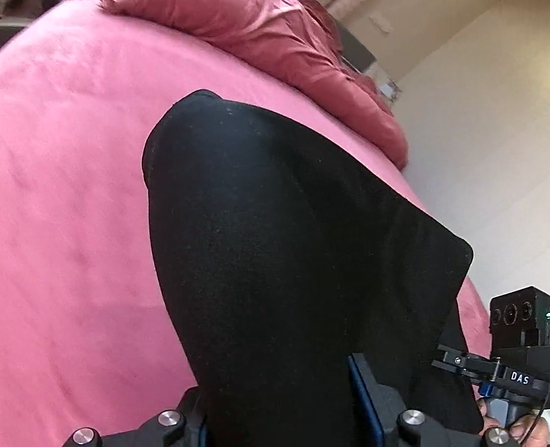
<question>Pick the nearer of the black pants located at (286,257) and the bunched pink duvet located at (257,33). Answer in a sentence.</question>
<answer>The black pants are closest.</answer>
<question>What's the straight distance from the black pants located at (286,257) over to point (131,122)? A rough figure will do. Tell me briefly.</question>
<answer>Close to 0.35 m.</answer>
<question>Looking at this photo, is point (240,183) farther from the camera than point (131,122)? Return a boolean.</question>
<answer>False</answer>
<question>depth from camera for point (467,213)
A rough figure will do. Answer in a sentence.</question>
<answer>Point (467,213) sits about 1.79 m away.</answer>
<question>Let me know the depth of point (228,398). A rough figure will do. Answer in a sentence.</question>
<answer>That's 0.07 m.</answer>
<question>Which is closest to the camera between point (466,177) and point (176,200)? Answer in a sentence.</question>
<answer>The closer one is point (176,200).</answer>
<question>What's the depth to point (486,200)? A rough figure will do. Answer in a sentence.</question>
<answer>Its depth is about 1.70 m.</answer>
